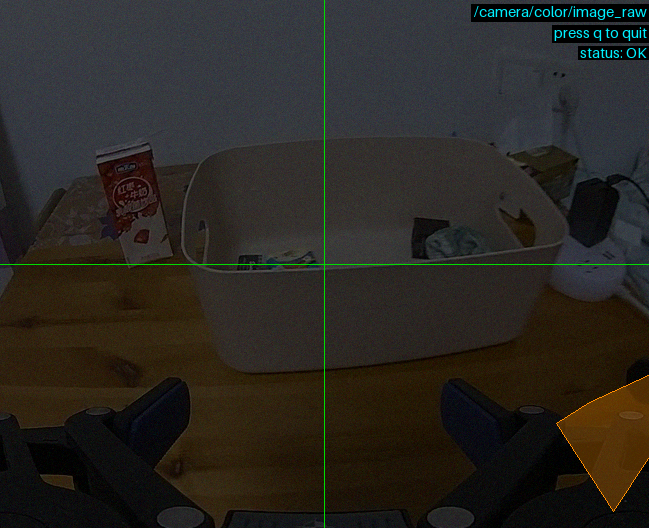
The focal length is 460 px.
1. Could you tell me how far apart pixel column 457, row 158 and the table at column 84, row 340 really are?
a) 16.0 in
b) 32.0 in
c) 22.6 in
a)
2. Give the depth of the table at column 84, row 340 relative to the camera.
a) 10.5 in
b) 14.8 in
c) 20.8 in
b)
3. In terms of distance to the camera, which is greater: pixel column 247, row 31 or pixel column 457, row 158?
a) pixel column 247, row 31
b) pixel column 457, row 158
a)
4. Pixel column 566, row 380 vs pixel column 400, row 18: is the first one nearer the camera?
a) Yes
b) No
a)
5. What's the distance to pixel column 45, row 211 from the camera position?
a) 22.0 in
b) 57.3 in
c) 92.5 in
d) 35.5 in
a)
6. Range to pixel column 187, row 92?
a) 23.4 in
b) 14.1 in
a)
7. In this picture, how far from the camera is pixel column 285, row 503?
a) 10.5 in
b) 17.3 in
a)
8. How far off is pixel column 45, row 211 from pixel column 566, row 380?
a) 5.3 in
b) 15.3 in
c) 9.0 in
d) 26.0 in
d)
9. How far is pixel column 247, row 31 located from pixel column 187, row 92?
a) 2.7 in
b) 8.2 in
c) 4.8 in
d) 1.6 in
c)
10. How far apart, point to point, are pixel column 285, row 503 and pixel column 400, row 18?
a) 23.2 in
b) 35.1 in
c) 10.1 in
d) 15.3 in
a)
